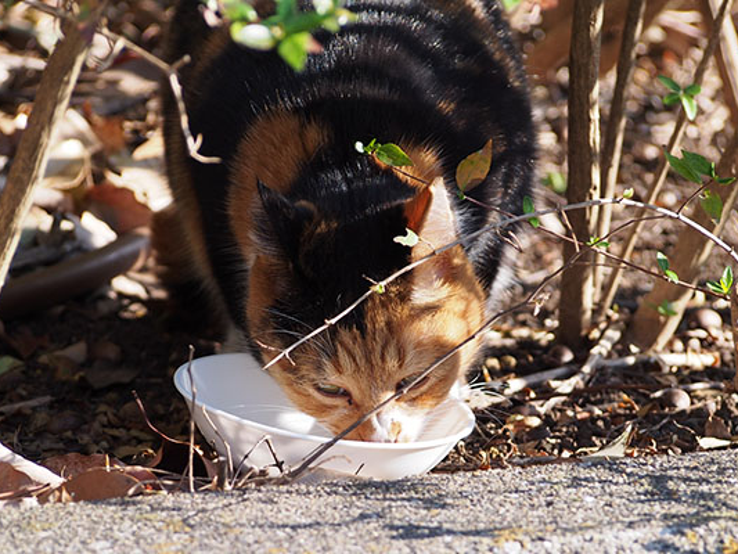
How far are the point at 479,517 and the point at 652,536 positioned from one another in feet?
1.07

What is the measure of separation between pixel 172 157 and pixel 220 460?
1875 millimetres

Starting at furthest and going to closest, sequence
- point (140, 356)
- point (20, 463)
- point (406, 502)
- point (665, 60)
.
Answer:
point (665, 60)
point (140, 356)
point (20, 463)
point (406, 502)

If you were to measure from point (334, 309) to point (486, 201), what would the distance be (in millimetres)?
693

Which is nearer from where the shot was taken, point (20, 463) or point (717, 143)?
point (20, 463)

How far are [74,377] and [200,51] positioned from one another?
129 centimetres

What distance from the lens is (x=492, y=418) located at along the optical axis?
3329 millimetres

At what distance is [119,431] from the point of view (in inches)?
129

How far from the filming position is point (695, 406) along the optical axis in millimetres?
3362

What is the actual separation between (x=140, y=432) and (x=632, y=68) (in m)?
2.01

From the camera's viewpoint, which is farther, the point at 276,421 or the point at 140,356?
the point at 140,356

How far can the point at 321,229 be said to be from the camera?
2713 mm

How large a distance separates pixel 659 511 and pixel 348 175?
50.7 inches

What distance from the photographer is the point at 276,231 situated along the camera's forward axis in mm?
2692

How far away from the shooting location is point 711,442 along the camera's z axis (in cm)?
311

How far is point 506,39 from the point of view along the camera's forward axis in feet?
12.6

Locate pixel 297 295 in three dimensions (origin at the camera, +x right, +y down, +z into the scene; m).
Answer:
(-0.19, 0.05, 2.81)

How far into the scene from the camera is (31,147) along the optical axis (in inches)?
80.1

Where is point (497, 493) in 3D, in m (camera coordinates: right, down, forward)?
(0.27, 0.46, 2.23)

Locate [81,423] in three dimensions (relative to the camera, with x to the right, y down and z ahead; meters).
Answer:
(-0.92, 0.47, 3.32)

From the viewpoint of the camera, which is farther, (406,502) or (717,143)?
(717,143)

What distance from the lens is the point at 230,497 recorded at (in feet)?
7.11

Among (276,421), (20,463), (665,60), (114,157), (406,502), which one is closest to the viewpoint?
(406,502)
